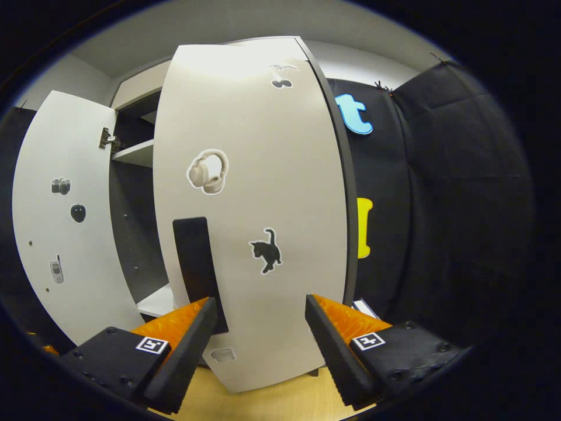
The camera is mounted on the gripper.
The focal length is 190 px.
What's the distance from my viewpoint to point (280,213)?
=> 26.4 cm
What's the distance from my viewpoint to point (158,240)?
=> 48.5 cm
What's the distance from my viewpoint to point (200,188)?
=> 24.9 cm
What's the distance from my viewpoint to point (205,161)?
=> 24.8 cm
